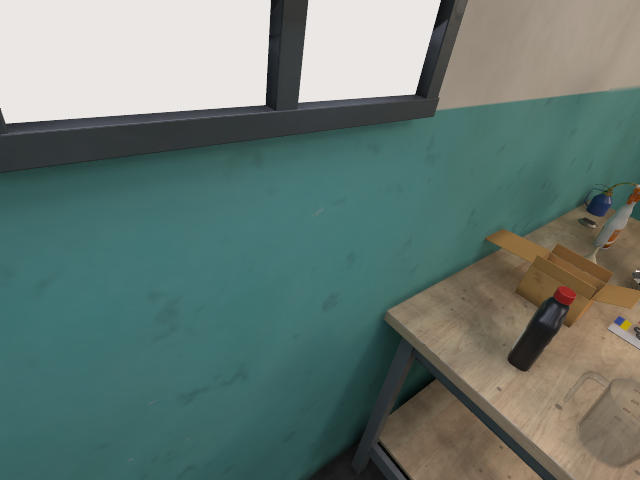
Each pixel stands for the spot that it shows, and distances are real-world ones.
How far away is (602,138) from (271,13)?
1.544 meters

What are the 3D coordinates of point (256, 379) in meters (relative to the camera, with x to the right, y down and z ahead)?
(-0.137, 0.301, 0.802)

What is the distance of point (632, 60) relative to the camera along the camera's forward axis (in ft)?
3.847

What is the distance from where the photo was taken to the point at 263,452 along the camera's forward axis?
1.039 meters

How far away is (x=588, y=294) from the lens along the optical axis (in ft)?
3.279

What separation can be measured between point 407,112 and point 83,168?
44.4cm

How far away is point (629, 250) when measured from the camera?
1.492 metres

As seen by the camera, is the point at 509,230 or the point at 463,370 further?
the point at 509,230

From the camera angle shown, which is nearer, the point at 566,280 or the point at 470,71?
the point at 470,71

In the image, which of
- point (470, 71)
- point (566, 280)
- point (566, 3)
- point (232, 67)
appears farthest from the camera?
point (566, 280)

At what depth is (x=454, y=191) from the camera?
902mm

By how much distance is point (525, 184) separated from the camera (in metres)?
1.178

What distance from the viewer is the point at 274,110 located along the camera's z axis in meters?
0.435

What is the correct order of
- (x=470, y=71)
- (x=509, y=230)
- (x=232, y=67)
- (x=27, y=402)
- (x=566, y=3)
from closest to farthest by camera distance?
(x=232, y=67) < (x=27, y=402) < (x=470, y=71) < (x=566, y=3) < (x=509, y=230)

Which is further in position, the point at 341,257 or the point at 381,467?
the point at 381,467

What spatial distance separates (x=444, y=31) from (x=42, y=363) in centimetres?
69.8

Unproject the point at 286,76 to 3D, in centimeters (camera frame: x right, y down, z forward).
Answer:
(-3.8, -18.4, 41.8)

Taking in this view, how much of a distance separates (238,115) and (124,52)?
11.8 cm

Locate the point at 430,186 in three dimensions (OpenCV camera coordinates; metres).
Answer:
(0.243, -0.118, 0.818)

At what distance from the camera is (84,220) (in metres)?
0.401

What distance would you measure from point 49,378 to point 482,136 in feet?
2.959

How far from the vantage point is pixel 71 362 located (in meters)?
0.488

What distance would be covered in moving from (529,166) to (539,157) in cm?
4.8
